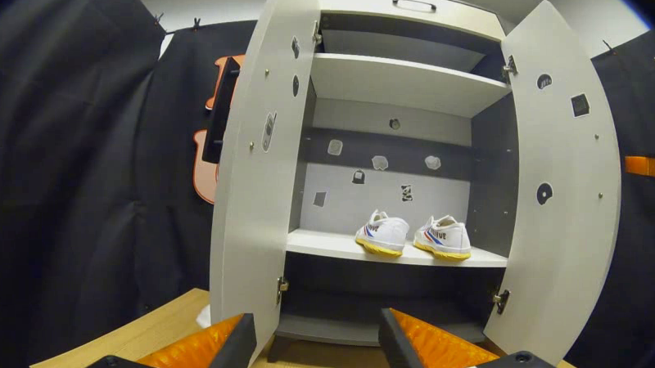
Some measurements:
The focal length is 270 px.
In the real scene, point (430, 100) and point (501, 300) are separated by 59.9 cm, point to point.
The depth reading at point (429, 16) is 48.4 cm.
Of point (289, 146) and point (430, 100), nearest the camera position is point (289, 146).
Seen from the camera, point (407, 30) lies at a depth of 55.7 cm.
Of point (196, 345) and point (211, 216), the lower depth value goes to point (196, 345).
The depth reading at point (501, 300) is 39.2 cm.
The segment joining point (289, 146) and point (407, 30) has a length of 50.1 cm.
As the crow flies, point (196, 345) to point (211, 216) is 92.7 cm.
